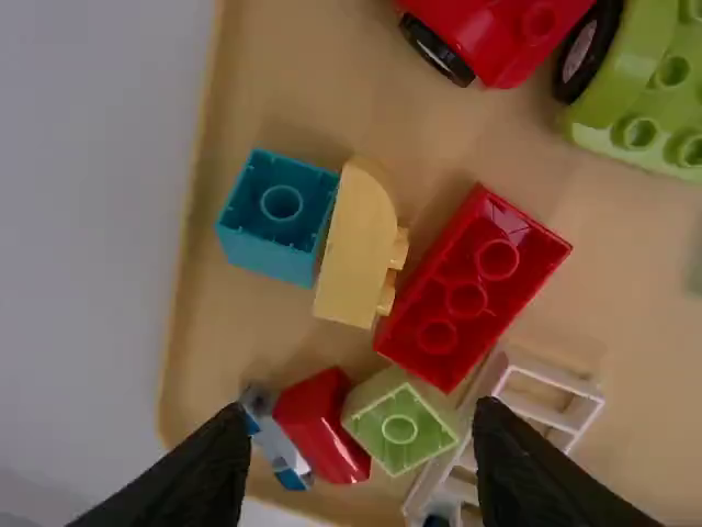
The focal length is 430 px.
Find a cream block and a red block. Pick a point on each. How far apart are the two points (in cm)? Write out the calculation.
Cream block: at (353, 253), depth: about 13.0 cm
Red block: at (472, 290), depth: about 14.2 cm
Gap in the image plane: about 4.1 cm
Depth gap = 14.2 - 13.0 = 1.2 cm
Distance = sqrt(gap in the image plane^2 + depth gap^2) = sqrt(4.1^2 + 1.2^2) = 4.3 cm
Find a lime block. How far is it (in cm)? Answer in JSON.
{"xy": [400, 422], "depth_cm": 16.2}
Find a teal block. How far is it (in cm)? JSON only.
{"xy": [264, 256], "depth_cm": 13.9}
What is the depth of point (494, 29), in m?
0.11
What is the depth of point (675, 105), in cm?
11.4
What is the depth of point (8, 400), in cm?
21.4
